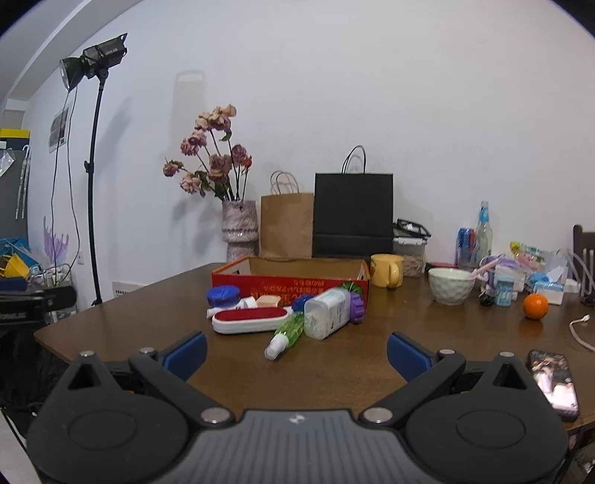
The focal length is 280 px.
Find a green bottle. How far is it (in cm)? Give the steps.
Position in the image: (288, 333)
Edges: (278, 328), (293, 344)
Size in pixels = sqrt((293 - 278)^2 + (344 - 328)^2) = 22 px
True size ≈ 3.3 cm
Depth = focal length * true size / size in pixels = 280 * 3.3 / 22 = 42.0 cm
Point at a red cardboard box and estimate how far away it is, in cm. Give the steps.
Position in the image: (288, 279)
Edges: (211, 279), (368, 283)
Size in pixels = sqrt((368 - 211)^2 + (283 - 279)^2) = 157 px
True size ≈ 32.3 cm
Depth = focal length * true size / size in pixels = 280 * 32.3 / 157 = 57.6 cm
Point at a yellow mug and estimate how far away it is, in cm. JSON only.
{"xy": [387, 266], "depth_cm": 70.2}
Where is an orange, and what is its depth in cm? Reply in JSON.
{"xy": [534, 311], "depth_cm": 42.0}
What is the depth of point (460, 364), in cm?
7.6
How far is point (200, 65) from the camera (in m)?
0.967
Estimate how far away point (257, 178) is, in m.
1.005
